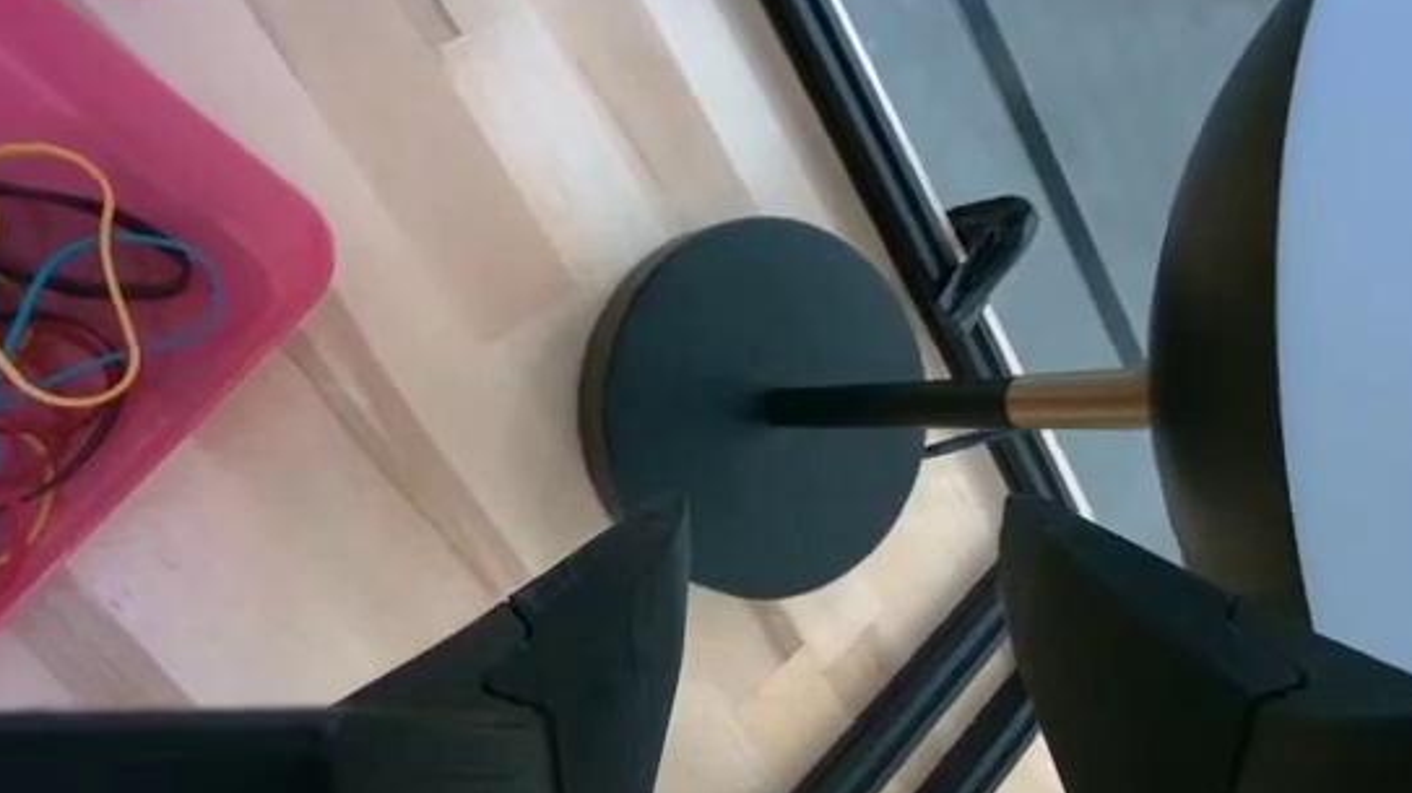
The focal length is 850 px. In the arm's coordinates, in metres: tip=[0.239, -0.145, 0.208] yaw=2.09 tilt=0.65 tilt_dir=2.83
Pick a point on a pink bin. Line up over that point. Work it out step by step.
Pink bin: pixel (53, 87)
Going straight down, the gripper lands at: (506, 479)
Offset right in the image ~ -0.131 m
Offset up in the image ~ 0.114 m
Image right, in the arm's axes = (cos(yaw), sin(yaw)) = (cos(2.09), sin(2.09)) = (-0.496, 0.868)
Image up, in the arm's axes = (-sin(yaw), cos(yaw)) = (-0.868, -0.496)
Move = offset right * image right + offset up * image up = -0.131 * (-0.496, 0.868) + 0.114 * (-0.868, -0.496) = (-0.034, -0.170) m
New position = tip + move = (0.239, -0.145) + (-0.034, -0.170) = (0.205, -0.315) m
Distance to move = sqrt((-0.034)**2 + (-0.170)**2) = 0.173 m
Already lined up (within 0.02 m)? 0.173 >= 0.02, so no
